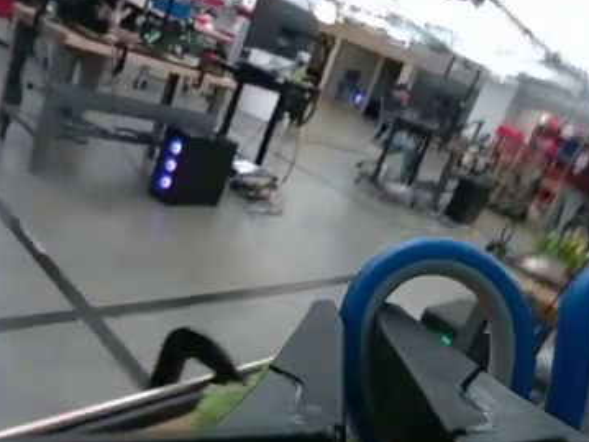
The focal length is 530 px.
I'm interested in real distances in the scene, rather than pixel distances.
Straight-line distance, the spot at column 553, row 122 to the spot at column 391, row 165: 1.62 m.
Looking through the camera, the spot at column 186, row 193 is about 3.66 m away.
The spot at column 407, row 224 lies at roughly 5.31 m from the camera.
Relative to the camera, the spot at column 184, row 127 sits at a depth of 3.69 m.
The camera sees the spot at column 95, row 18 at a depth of 3.30 m.
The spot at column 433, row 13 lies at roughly 5.07 m from the camera.
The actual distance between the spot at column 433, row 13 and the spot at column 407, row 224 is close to 2.04 m.
